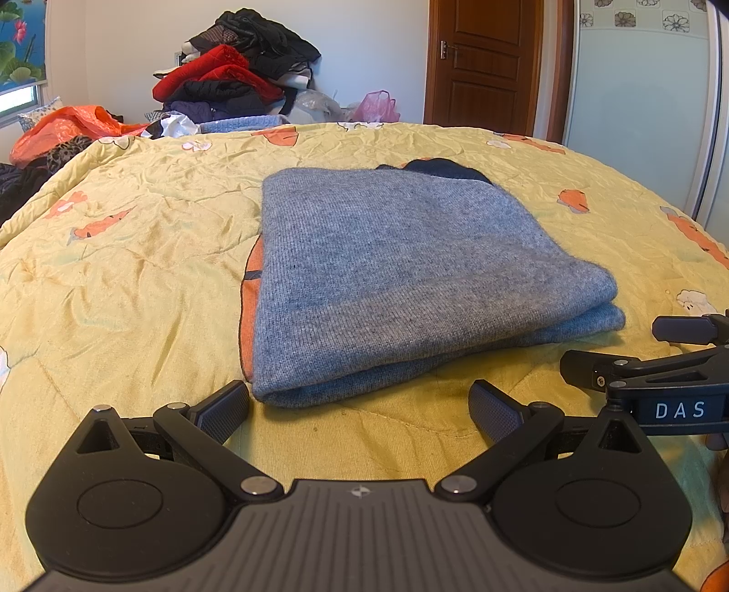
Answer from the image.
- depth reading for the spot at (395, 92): 209.2 cm
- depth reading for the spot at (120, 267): 22.6 cm
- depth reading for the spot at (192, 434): 7.8 cm
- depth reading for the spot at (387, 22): 175.7 cm
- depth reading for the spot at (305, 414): 14.2 cm
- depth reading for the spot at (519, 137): 74.8 cm
